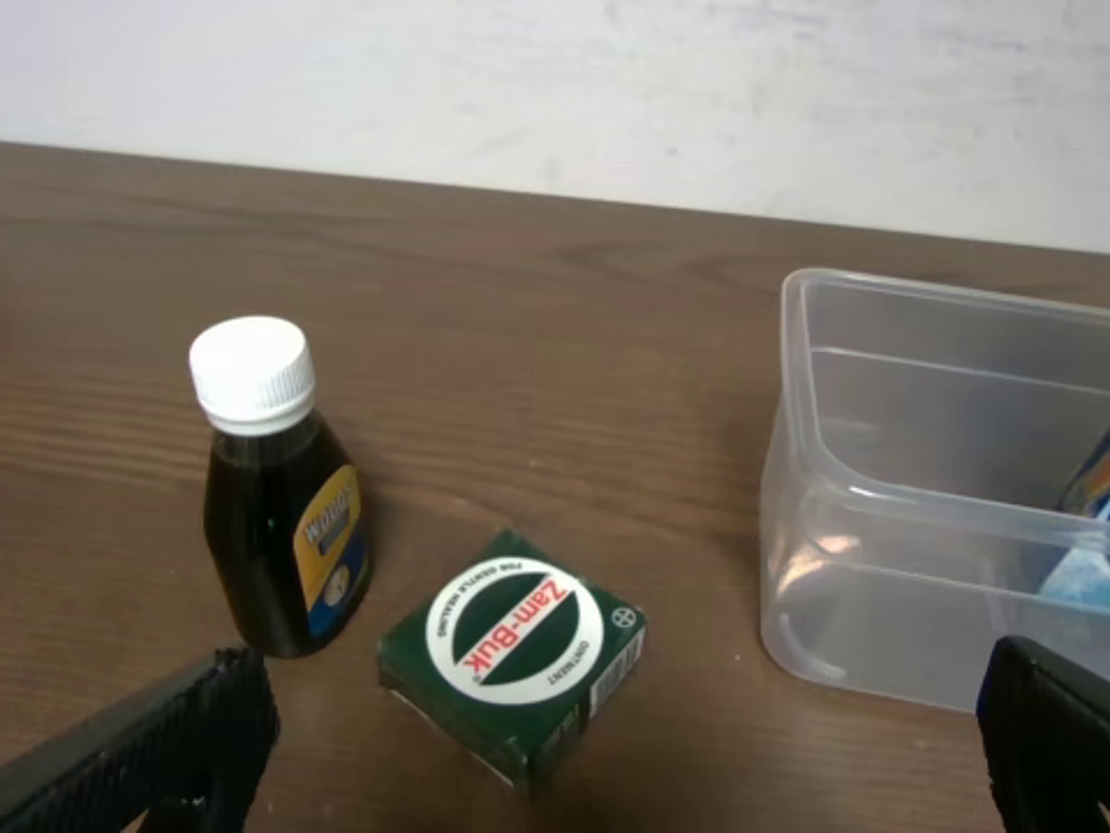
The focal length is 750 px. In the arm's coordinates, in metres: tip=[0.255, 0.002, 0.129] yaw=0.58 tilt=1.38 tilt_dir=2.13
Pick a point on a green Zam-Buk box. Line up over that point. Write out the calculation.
Green Zam-Buk box: at (507, 658)
Going straight down, the gripper lands: below the image
Offset right in the image ≈ -0.019 m
Offset up in the image ≈ 0.084 m
Image right, in the arm's axes = (cos(yaw), sin(yaw)) = (cos(0.58), sin(0.58)) = (0.836, 0.548)
Image up, in the arm's axes = (-sin(yaw), cos(yaw)) = (-0.548, 0.836)
Move = offset right × image right + offset up × image up = -0.019 × (0.836, 0.548) + 0.084 × (-0.548, 0.836) = (-0.062, 0.060) m
Target = tip + move = (0.255, 0.002) + (-0.062, 0.060) = (0.193, 0.062) m
Length of the move = √((-0.062)² + 0.060²) = 0.086 m
Lined up to begin with (within 0.02 m)? 0.086 ≥ 0.02, so no
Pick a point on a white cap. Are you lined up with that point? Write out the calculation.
White cap: at (250, 355)
Going straight down, the gripper lands: below the image
Offset right in the image ≈ -0.093 m
Offset up in the image ≈ 0.115 m
Image right, in the arm's axes = (cos(yaw), sin(yaw)) = (cos(0.58), sin(0.58)) = (0.836, 0.548)
Image up, in the arm's axes = (-sin(yaw), cos(yaw)) = (-0.548, 0.836)
Move = offset right × image right + offset up × image up = -0.093 × (0.836, 0.548) + 0.115 × (-0.548, 0.836) = (-0.141, 0.045) m
Target = tip + move = (0.255, 0.002) + (-0.141, 0.045) = (0.114, 0.047) m
Length of the move = √((-0.141)² + 0.045²) = 0.148 m
Lined up (within 0.02 m)? 0.148 ≥ 0.02, so no
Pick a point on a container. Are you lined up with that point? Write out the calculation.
Container: at (960, 389)
Going straight down, the gripper lands: below the image
Offset right in the image ≈ 0.153 m
Offset up in the image ≈ 0.197 m
Image right, in the arm's axes = (cos(yaw), sin(yaw)) = (cos(0.58), sin(0.58)) = (0.836, 0.548)
Image up, in the arm's axes = (-sin(yaw), cos(yaw)) = (-0.548, 0.836)
Move = offset right × image right + offset up × image up = 0.153 × (0.836, 0.548) + 0.197 × (-0.548, 0.836) = (0.020, 0.249) m
Target = tip + move = (0.255, 0.002) + (0.020, 0.249) = (0.275, 0.251) m
Length of the move = √(0.020² + 0.249²) = 0.250 m
Lined up (within 0.02 m)? 0.250 ≥ 0.02, so no
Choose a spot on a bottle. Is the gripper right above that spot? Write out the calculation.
Bottle: at (283, 498)
Going straight down, the gripper lands: below the image
Offset right in the image ≈ -0.086 m
Offset up in the image ≈ 0.102 m
Image right, in the arm's axes = (cos(yaw), sin(yaw)) = (cos(0.58), sin(0.58)) = (0.836, 0.548)
Image up, in the arm's axes = (-sin(yaw), cos(yaw)) = (-0.548, 0.836)
Move = offset right × image right + offset up × image up = -0.086 × (0.836, 0.548) + 0.102 × (-0.548, 0.836) = (-0.128, 0.038) m
Target = tip + move = (0.255, 0.002) + (-0.128, 0.038) = (0.127, 0.040) m
Length of the move = √((-0.128)² + 0.038²) = 0.134 m
Lined up (within 0.02 m)? 0.134 ≥ 0.02, so no
